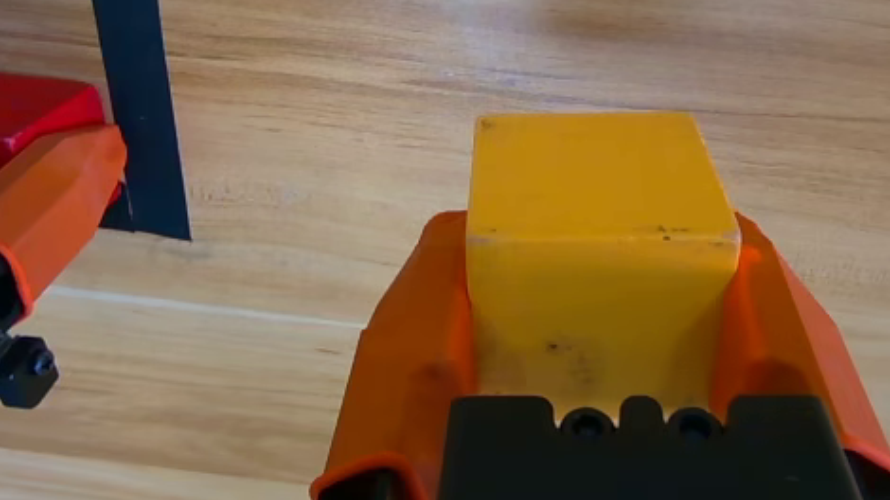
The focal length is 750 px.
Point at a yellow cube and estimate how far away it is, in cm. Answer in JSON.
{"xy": [605, 235], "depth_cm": 11.6}
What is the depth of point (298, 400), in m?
0.290
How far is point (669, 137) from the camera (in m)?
0.138
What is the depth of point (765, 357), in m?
0.102
